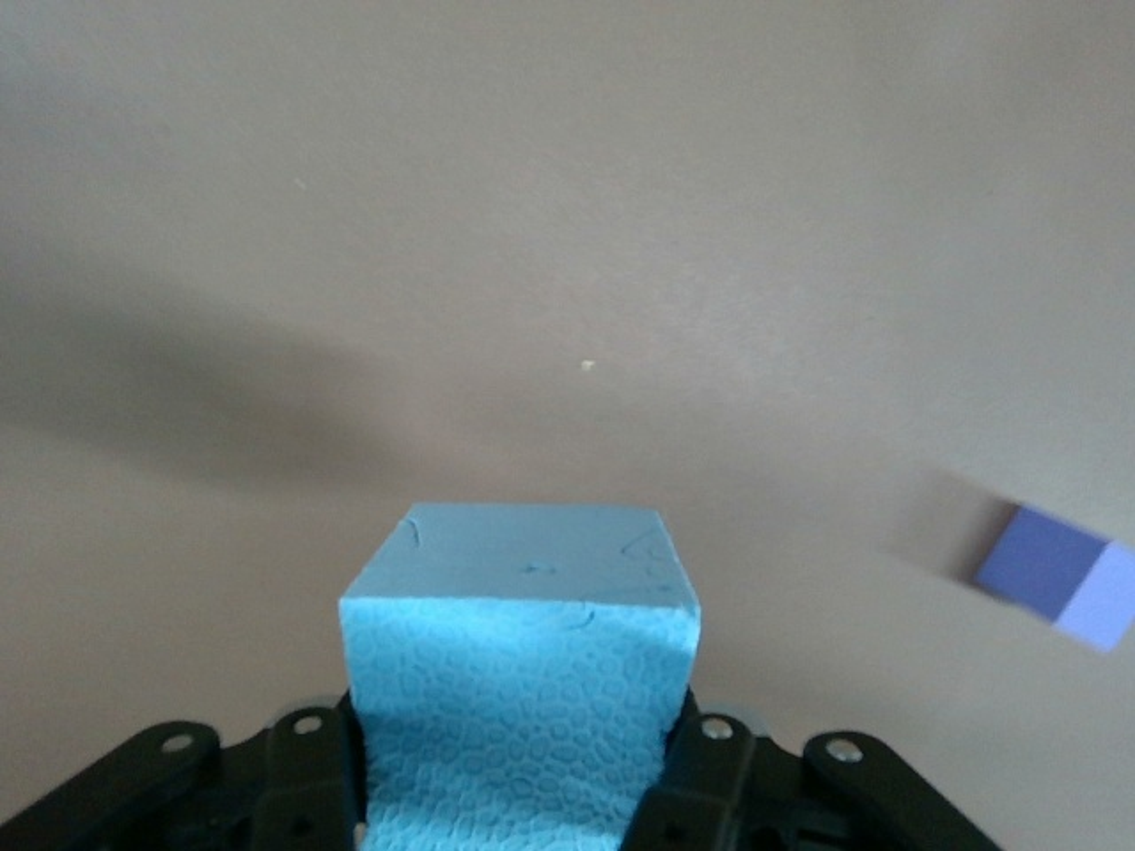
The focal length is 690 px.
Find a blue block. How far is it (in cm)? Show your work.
Pixel: (522, 637)
Edges: (350, 677), (688, 677)
Size in pixels = 688 - 350 = 338 px
Actual size: about 5.7 cm
Distance from the camera = focal length * actual size / size in pixels = 690 * 5.7 / 338 = 11.6 cm
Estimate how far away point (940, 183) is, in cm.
36.1
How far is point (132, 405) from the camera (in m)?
0.285
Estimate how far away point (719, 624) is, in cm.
40.3
